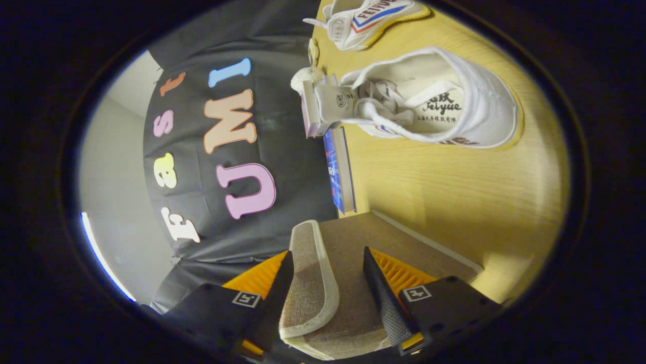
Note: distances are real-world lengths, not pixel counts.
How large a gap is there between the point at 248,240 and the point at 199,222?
0.366 meters

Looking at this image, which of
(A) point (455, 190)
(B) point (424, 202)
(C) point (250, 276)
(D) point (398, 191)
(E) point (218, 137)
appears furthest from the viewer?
(E) point (218, 137)

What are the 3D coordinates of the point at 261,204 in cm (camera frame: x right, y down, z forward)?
(-33.5, 13.5, 85.6)

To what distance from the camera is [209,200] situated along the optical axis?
81.9 centimetres

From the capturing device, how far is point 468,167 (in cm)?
10.9

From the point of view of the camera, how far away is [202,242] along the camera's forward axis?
85.4 cm

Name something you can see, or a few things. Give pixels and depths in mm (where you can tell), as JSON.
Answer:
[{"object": "wooden table", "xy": [456, 192], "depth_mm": 130}, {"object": "beige fabric storage box", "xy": [405, 243]}, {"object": "blue book", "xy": [339, 166], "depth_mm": 450}, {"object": "white canvas shoe", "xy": [446, 100]}]

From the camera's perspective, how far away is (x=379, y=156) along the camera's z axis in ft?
0.959

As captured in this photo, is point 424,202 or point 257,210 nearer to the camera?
point 424,202

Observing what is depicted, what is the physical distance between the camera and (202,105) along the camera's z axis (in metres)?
0.711

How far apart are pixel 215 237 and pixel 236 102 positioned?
0.945 m

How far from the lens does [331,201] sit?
2.918 ft

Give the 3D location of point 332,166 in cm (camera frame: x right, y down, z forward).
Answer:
(3.0, -5.3, 51.4)

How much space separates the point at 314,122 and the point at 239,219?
2.528 ft

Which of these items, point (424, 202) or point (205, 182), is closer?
point (424, 202)

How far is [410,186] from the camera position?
0.710 ft

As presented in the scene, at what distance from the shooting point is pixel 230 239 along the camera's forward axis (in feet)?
2.858

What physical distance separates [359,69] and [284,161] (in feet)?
2.129
